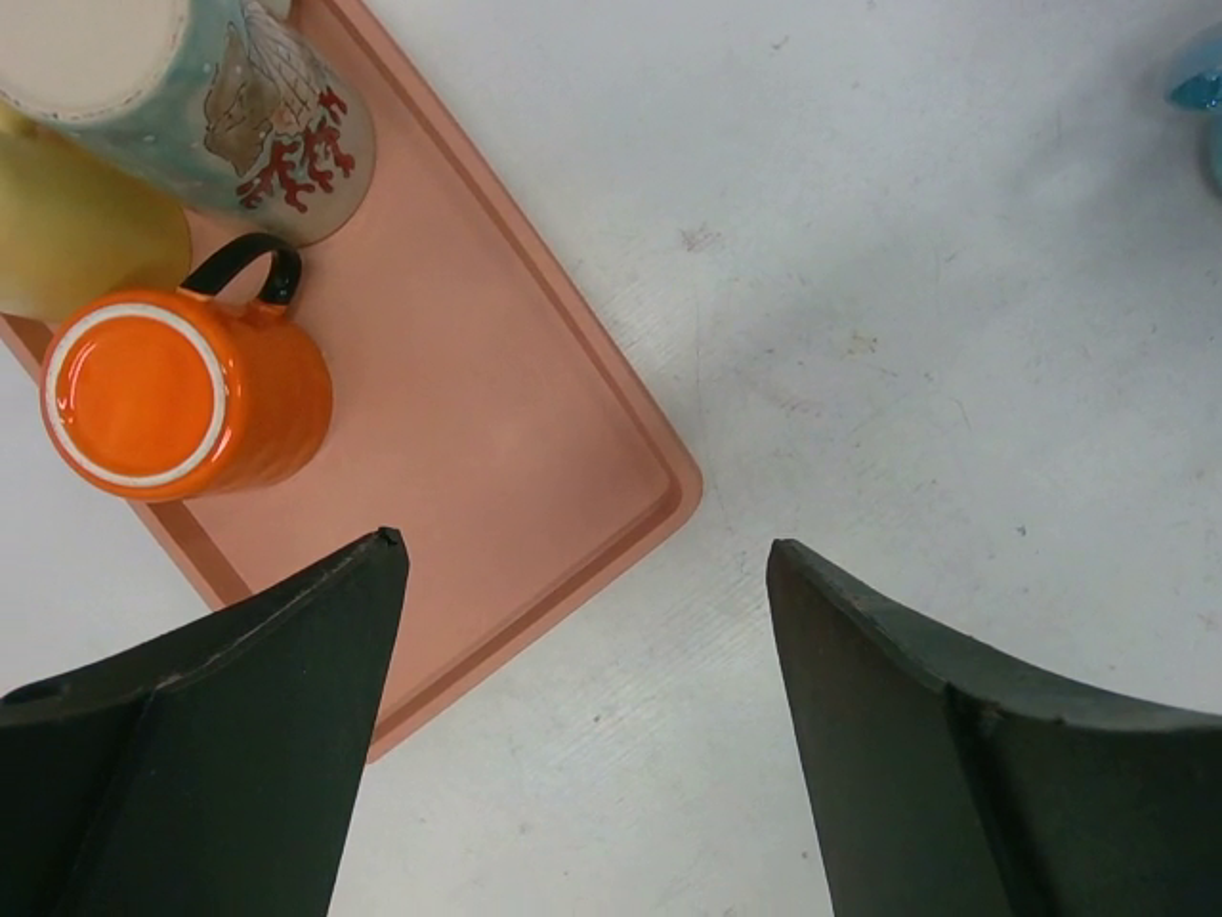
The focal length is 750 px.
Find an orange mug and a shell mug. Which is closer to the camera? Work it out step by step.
Orange mug: at (176, 396), depth ≈ 28.5 cm
Shell mug: at (201, 96), depth ≈ 24.0 cm
Comparison: 24.0 < 28.5
Closer to the camera: shell mug
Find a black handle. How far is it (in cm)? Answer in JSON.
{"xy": [231, 258], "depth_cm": 30.4}
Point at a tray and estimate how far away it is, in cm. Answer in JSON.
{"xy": [499, 434], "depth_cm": 37.0}
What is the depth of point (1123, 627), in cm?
38.4
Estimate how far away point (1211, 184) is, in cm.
36.6
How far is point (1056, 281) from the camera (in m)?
0.372
